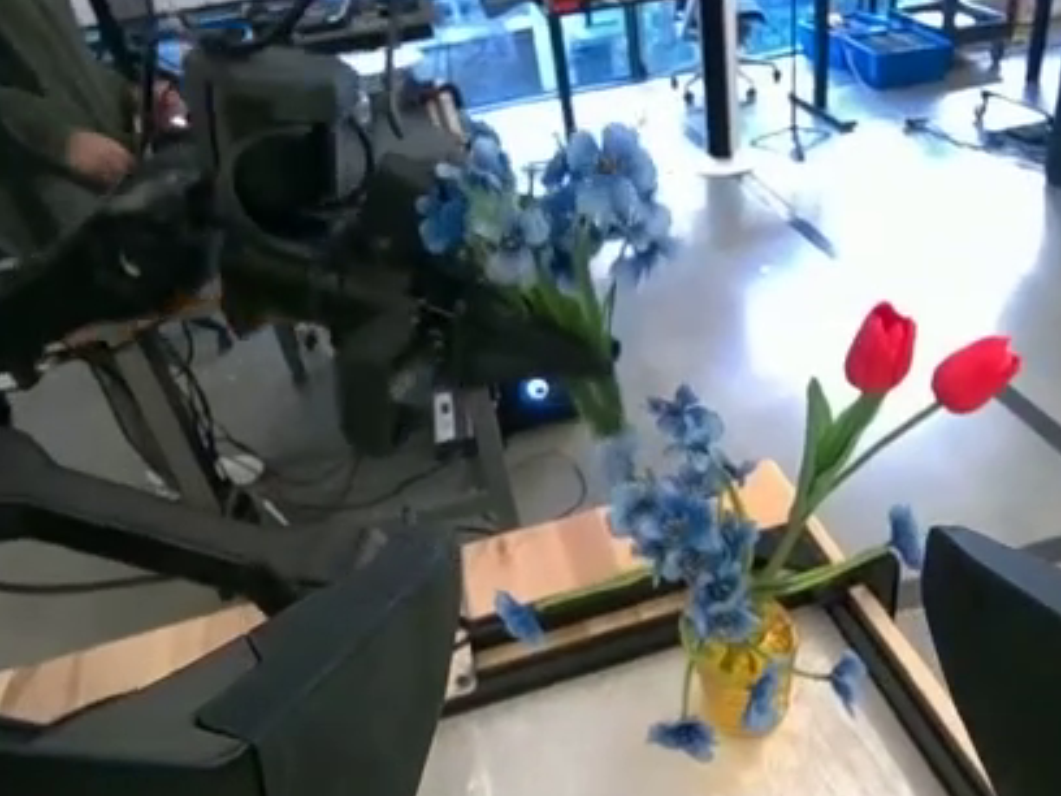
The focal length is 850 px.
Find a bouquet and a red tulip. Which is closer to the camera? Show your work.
Bouquet: pixel (529, 230), depth ≈ 37.5 cm
Red tulip: pixel (976, 373), depth ≈ 44.4 cm
Comparison: 37.5 < 44.4
Closer to the camera: bouquet
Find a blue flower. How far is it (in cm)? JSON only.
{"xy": [518, 617], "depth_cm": 52.3}
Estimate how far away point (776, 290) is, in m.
3.030
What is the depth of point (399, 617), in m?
0.082
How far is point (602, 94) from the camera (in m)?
4.716
